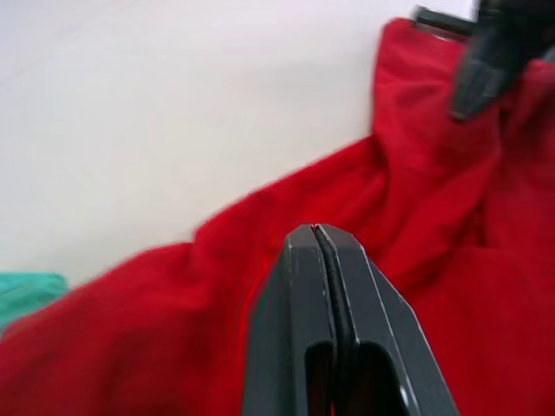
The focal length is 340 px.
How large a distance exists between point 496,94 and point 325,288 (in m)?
0.189

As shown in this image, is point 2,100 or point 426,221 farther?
point 2,100

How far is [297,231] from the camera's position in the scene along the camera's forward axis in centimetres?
8.2

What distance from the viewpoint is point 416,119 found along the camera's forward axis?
0.217m

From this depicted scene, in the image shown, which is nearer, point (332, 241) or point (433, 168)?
point (332, 241)

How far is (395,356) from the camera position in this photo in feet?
0.182

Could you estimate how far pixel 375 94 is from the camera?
0.254 m

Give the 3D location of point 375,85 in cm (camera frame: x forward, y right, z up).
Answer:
(26.8, 7.7, 9.6)

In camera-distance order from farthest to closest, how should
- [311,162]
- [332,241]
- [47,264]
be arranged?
[311,162]
[47,264]
[332,241]

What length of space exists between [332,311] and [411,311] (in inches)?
0.57

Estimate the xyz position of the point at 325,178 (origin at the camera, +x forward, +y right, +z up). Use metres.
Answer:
(0.197, 0.027, 0.017)

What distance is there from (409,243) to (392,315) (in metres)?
0.109

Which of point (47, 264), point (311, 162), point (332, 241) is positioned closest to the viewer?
point (332, 241)

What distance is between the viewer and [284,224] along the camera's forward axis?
0.178 meters

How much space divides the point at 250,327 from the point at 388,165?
155 millimetres

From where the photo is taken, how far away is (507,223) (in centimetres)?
17.0

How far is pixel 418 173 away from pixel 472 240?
4.6 cm

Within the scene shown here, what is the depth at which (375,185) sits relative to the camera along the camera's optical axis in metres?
0.190

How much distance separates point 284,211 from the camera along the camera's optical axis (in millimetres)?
183

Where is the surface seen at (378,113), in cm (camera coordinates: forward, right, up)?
(22.7, 6.7, 6.2)

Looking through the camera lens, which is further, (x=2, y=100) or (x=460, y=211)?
(x=2, y=100)

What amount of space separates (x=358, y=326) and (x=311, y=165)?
0.148m

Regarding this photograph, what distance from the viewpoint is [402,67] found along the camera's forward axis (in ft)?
0.847
